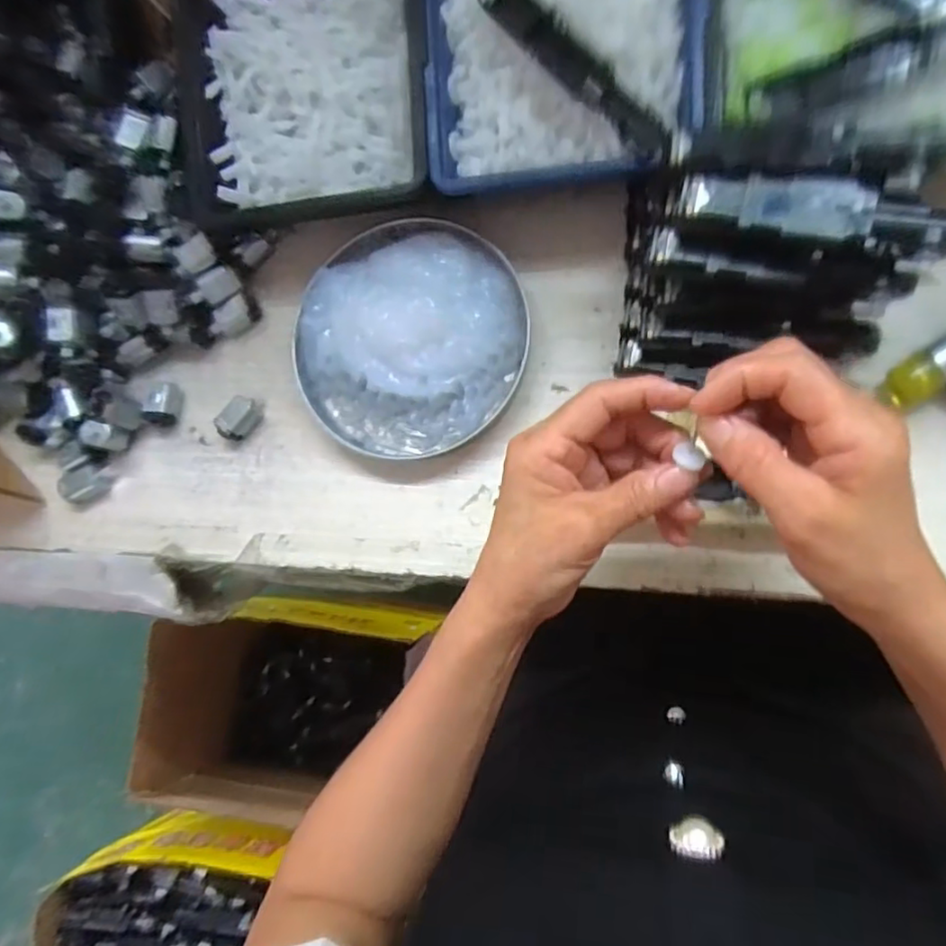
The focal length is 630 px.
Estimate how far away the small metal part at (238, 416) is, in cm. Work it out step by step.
Edge pixels: (256, 399), (222, 438)
True size ≈ 3.3 cm
Apparent size = √((256 - 222)² + (438 - 399)²) = 52 px
Distance from the camera = focal length × true size / apparent size = 630 × 3.3 / 52 = 40.0 cm
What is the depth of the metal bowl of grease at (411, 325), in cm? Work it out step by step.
Edge pixels: (411, 217), (411, 460)
True size ≈ 14.7 cm
Apparent size = 460 - 217 = 243 px
Distance from the camera = focal length × true size / apparent size = 630 × 14.7 / 243 = 38.1 cm
